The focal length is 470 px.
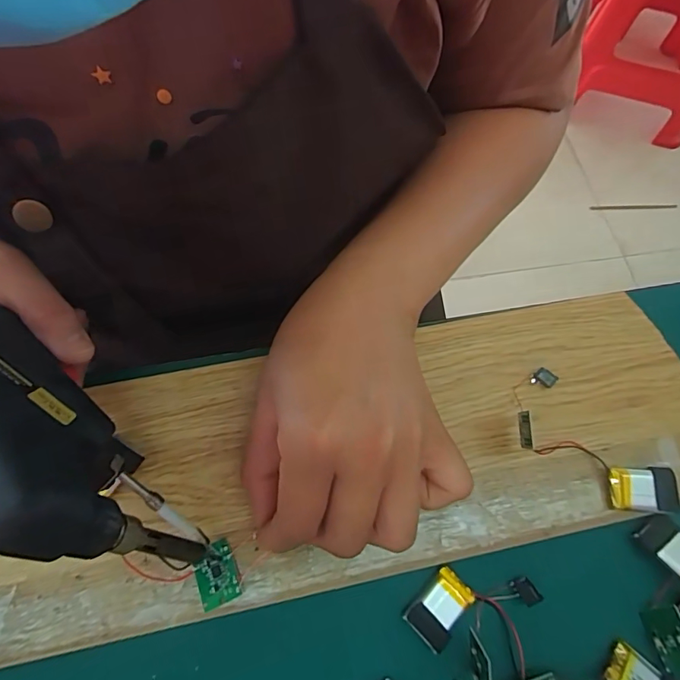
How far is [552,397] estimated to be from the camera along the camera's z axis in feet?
0.858

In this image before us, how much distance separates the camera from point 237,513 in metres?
0.238

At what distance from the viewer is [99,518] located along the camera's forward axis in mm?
158

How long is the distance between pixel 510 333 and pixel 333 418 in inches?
5.52

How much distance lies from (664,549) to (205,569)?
0.725 feet

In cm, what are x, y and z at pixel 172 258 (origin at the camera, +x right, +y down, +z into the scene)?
(-9.0, -4.4, 25.2)

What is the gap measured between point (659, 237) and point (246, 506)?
50.43 inches

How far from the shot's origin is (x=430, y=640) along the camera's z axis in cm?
22.5

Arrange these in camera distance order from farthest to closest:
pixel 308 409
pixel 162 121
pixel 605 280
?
1. pixel 605 280
2. pixel 162 121
3. pixel 308 409

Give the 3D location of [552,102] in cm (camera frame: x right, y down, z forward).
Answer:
(13.3, -14.8, 29.0)

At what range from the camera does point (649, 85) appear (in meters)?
1.340

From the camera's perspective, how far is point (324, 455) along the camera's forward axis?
18.1cm

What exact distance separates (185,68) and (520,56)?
181mm

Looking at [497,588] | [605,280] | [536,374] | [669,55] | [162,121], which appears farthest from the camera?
[669,55]

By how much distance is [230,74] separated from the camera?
0.645ft

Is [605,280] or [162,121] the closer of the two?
[162,121]

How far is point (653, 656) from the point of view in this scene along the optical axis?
0.229 metres

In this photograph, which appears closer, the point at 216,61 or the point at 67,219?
the point at 216,61

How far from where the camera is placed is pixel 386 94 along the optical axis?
0.692 feet

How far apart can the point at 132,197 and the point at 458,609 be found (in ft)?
0.828

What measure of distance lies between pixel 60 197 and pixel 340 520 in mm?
196

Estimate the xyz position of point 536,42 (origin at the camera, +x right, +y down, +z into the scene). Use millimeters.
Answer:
(106, -161, 250)

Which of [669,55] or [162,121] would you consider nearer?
[162,121]
